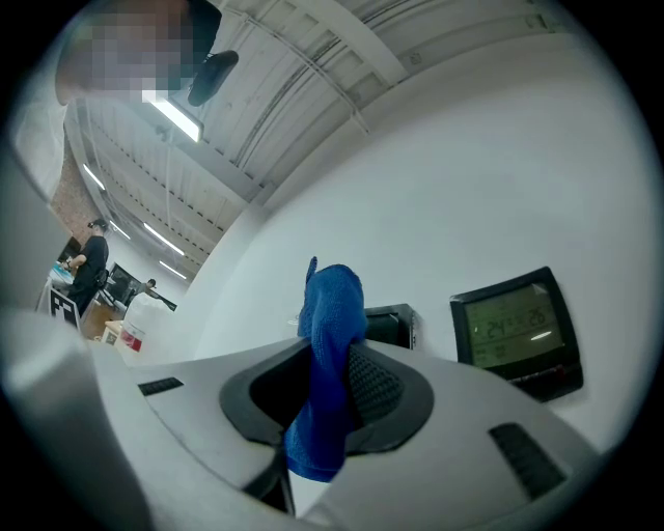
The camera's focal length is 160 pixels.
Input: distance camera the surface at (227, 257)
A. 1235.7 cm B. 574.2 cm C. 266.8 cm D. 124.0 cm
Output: D
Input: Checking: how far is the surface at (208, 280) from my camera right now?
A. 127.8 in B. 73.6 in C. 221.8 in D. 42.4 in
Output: D
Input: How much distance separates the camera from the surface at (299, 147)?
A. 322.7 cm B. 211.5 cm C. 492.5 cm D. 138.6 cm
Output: D
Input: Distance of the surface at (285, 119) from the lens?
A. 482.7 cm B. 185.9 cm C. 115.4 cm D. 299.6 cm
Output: C
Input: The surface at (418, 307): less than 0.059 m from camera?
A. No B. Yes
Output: A
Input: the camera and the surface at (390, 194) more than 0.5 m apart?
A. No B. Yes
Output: A
